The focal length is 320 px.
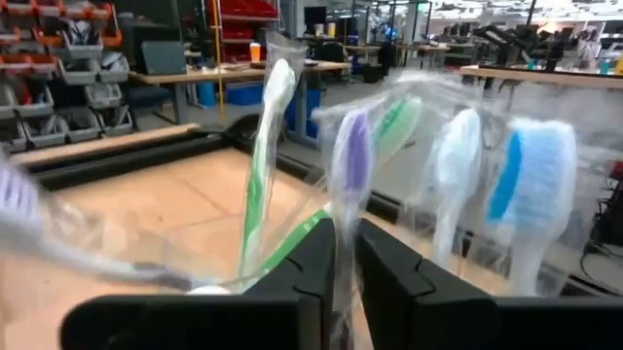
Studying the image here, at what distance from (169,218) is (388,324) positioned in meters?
0.309

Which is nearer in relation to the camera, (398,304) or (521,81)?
(398,304)

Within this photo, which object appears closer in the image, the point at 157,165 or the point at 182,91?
the point at 157,165

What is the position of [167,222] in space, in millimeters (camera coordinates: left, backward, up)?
(149, -323, -47)

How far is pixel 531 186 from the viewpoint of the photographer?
81 millimetres

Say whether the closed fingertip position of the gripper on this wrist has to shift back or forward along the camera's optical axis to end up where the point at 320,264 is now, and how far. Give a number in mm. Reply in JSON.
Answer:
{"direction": "back", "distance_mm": 40}

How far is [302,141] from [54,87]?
190.9cm

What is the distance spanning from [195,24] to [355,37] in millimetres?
2499

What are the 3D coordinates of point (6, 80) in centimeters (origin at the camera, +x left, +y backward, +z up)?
(144.7, -147.2, 45.5)

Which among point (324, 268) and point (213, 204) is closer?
point (324, 268)

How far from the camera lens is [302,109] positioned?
2981 millimetres

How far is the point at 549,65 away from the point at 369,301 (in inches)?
102.30

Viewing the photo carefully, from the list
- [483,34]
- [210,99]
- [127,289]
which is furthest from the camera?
[210,99]

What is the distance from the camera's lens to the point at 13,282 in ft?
0.795

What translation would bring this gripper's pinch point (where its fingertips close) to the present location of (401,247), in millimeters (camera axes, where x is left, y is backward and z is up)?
(-12, 29, 0)

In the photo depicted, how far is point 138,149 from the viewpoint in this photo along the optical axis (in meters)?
0.466

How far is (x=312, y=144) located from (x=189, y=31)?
8.204 feet

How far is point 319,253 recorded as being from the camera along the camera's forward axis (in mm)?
76

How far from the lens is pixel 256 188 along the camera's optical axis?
0.608ft

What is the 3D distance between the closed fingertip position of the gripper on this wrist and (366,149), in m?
0.029

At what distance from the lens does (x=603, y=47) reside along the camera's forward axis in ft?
6.349

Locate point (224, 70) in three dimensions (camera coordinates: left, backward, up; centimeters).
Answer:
(59.7, -211.8, 71.8)

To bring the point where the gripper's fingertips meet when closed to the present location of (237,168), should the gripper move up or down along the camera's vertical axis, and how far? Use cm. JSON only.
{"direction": "up", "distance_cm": 3.0}

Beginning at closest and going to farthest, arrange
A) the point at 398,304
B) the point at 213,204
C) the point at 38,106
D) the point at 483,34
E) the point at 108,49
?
the point at 398,304 → the point at 213,204 → the point at 38,106 → the point at 108,49 → the point at 483,34

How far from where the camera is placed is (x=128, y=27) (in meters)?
1.726

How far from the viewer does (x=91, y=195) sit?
0.369 metres

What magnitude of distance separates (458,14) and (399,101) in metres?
5.736
